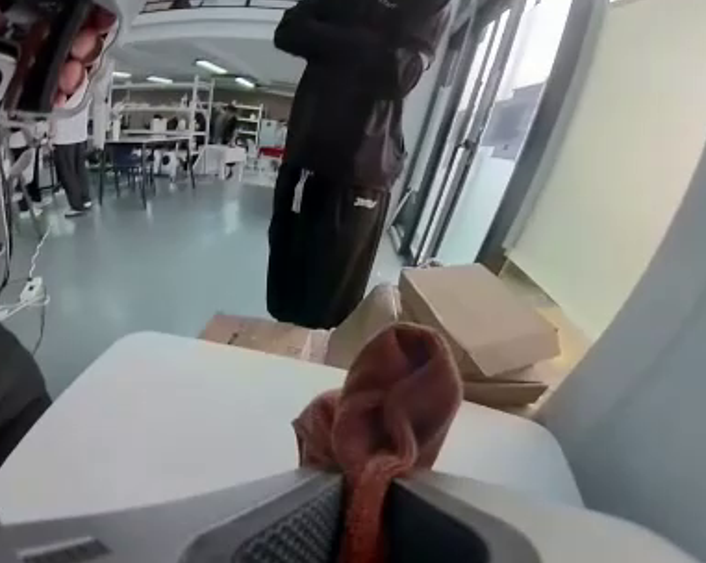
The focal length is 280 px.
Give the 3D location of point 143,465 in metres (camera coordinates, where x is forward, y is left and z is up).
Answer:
(0.171, 0.180, -0.149)

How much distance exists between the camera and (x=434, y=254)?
81.17 inches

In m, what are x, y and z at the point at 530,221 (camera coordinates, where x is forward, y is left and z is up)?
(1.065, -0.746, 0.273)

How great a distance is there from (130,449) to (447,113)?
282.9 centimetres

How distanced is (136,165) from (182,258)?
2.004 m

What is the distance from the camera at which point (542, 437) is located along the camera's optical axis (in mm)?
290

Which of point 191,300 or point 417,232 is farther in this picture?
point 417,232

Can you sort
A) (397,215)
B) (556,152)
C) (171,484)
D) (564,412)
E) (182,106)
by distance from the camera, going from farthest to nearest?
(182,106) > (397,215) > (556,152) > (564,412) > (171,484)

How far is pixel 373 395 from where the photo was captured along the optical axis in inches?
3.87

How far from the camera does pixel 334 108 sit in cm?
69.1

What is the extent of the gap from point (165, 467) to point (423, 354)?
0.778 feet

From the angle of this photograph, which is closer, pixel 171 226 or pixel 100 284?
pixel 100 284

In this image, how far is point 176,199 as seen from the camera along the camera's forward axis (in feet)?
10.581

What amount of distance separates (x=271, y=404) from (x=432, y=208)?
2.210 m

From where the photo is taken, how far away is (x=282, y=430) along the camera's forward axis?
0.784 feet

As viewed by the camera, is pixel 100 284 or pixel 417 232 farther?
pixel 417 232

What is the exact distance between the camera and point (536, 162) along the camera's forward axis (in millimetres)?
991

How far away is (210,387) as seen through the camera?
26.0cm

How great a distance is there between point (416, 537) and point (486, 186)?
1706 millimetres

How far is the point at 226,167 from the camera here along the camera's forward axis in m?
4.716

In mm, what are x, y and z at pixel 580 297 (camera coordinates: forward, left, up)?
(744, -728, -29)

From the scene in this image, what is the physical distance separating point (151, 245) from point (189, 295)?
2.933 feet

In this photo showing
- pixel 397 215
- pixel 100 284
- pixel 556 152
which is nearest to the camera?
pixel 556 152
